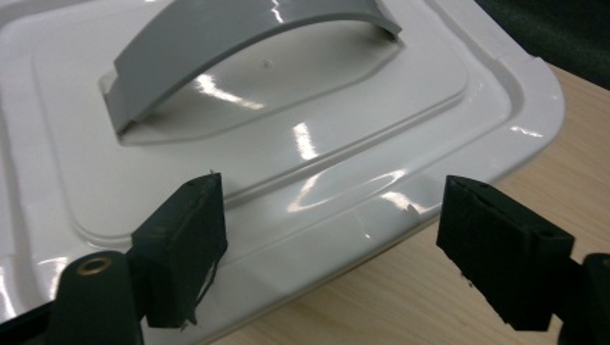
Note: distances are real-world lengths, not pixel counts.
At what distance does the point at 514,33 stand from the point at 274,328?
1.517 m

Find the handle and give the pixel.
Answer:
[238, 43]

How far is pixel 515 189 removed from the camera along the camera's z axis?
0.883 ft

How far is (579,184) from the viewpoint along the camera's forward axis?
0.277m

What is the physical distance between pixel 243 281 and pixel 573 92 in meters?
0.395

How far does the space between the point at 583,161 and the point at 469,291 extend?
7.00 inches

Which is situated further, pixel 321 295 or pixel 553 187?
pixel 553 187

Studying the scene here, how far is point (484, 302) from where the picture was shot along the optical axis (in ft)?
0.745

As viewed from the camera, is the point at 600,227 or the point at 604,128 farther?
the point at 604,128

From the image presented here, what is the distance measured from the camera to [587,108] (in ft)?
1.038

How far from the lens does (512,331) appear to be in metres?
0.221

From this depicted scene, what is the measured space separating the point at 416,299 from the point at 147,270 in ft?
0.681

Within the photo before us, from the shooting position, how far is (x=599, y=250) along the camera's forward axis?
25.2 cm

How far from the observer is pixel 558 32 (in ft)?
4.201

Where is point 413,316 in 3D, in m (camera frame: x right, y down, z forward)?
(0.077, 0.102, 0.219)

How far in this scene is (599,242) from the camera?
0.255 meters

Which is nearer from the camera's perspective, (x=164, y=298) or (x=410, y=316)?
(x=164, y=298)

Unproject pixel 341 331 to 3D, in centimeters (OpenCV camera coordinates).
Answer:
(2.5, 10.8, 21.1)
